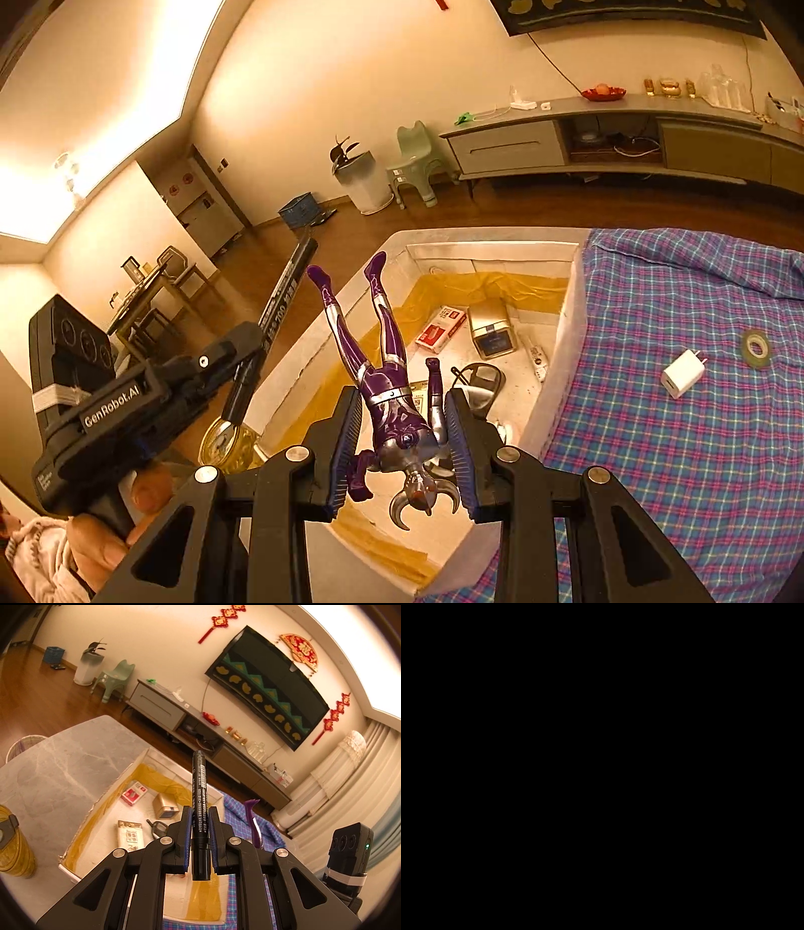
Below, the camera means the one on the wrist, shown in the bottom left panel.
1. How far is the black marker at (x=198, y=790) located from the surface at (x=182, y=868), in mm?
79 mm
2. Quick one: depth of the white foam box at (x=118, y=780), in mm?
224 mm
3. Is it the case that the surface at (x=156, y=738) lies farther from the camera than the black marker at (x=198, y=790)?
yes
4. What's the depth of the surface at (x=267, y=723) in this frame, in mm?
1612 mm
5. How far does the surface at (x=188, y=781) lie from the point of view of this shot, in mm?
384 mm
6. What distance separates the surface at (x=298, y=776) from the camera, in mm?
1970 mm
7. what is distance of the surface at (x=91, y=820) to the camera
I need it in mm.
170 mm
